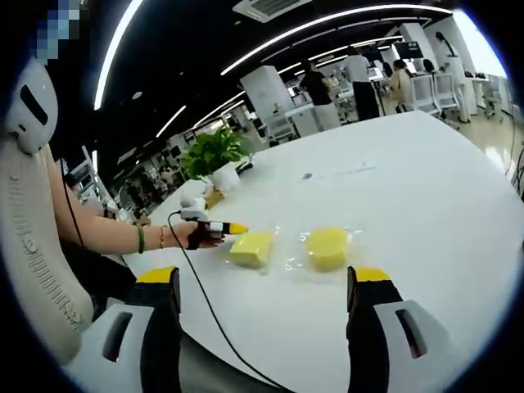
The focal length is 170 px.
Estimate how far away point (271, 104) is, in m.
4.818
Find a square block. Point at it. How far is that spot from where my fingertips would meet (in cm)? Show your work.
Where the fingertips would meet: at (277, 264), depth ≈ 12.8 cm
Square block: at (251, 248), depth ≈ 36.2 cm
Forward = object depth - fingertip depth = 36.2 - 12.8 = 23.4 cm
Right of the fingertips ≈ -3.6 cm
Down from the fingertips ≈ 6.3 cm
Total distance = √(forward² + right² + down²) = √(23.4² + (-3.6)² + 6.3²) = 24.5 cm
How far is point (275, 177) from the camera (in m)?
0.749
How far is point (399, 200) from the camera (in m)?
0.300
